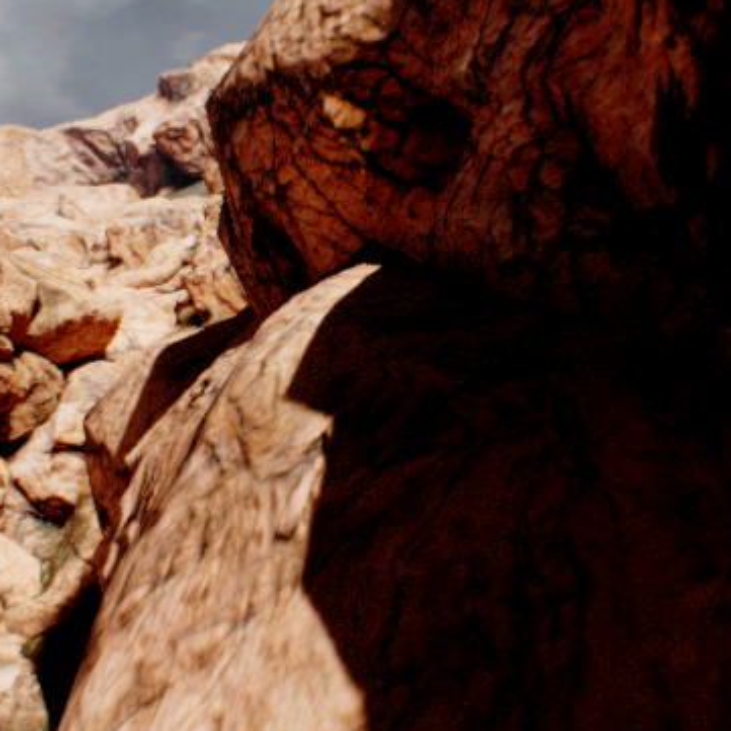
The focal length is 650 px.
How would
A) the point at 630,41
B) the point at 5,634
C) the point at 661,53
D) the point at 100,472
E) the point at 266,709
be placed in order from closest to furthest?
the point at 266,709, the point at 661,53, the point at 630,41, the point at 100,472, the point at 5,634

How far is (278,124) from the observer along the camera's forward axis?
1376 centimetres

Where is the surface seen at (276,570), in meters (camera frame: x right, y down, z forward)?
(-0.92, 2.14, 7.22)

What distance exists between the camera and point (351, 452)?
750cm

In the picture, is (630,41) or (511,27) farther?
(511,27)

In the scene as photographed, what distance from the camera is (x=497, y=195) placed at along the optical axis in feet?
32.7

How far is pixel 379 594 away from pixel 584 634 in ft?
6.49

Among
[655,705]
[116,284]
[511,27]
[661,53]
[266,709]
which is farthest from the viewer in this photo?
[116,284]

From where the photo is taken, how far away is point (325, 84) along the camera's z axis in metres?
12.3

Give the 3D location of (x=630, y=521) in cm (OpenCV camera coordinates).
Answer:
(219, 125, 526)

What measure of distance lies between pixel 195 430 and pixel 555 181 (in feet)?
23.8

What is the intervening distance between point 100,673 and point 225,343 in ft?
54.0

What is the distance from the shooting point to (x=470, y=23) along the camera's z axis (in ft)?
33.8

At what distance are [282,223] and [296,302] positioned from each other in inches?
159

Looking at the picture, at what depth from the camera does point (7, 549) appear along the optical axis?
40.4m

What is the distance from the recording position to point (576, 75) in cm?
845

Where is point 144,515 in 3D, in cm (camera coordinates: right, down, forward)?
(-360, 242, 1132)

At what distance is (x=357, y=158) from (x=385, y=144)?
64 cm

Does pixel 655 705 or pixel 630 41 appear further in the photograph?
pixel 630 41

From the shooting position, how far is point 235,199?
16.1 m

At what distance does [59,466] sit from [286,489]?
39161 mm

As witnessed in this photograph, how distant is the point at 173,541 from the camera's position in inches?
350

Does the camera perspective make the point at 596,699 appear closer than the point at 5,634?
Yes
